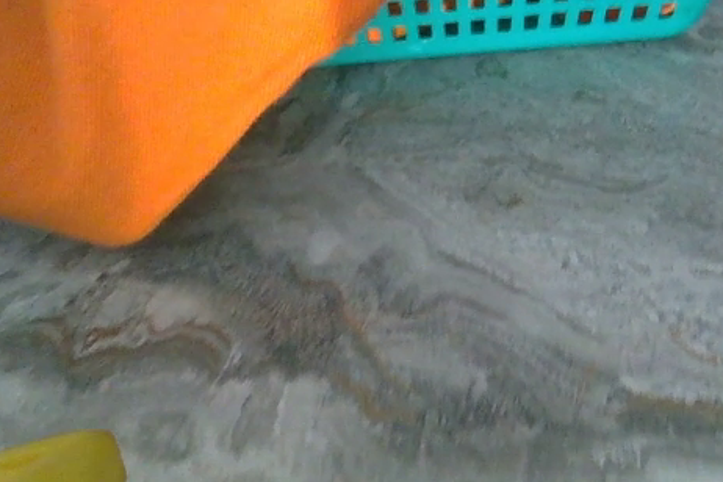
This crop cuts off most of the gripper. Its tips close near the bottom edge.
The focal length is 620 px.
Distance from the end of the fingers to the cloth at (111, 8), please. ~0.134 m
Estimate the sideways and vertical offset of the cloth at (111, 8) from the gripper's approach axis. left 0.079 m, up 0.056 m
